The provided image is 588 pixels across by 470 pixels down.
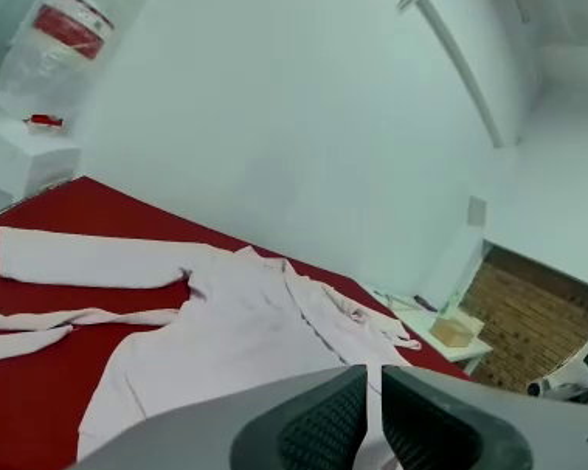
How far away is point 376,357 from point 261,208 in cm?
65.7

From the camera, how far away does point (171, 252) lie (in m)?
0.54

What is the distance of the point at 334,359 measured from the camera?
0.42 meters

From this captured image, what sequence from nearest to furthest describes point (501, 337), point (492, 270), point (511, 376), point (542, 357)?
1. point (542, 357)
2. point (511, 376)
3. point (501, 337)
4. point (492, 270)

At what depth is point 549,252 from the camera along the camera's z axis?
0.87m

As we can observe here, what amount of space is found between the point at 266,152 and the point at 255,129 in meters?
0.09

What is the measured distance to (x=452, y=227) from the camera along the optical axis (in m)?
1.35

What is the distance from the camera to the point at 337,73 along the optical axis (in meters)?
0.82

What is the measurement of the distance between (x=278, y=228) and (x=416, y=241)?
33.11 inches

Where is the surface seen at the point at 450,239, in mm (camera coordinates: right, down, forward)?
(1081, 19, 1391)

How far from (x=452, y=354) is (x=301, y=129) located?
3.387 feet

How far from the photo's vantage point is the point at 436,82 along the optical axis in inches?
37.50

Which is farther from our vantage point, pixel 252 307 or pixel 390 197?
pixel 390 197

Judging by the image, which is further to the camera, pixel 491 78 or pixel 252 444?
pixel 491 78

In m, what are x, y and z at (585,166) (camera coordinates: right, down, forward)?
(1.860, -0.543, 0.754)

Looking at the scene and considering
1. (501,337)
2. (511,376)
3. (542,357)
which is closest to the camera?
(542,357)

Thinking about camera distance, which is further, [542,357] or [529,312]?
[529,312]

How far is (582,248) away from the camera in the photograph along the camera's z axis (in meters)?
0.70

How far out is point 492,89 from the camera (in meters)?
1.00

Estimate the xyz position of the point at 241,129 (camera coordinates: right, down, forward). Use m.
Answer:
(-0.190, -0.354, 0.802)

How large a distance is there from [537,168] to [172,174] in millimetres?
2132

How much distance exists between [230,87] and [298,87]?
0.24 meters

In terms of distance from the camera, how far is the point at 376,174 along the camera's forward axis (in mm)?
1028
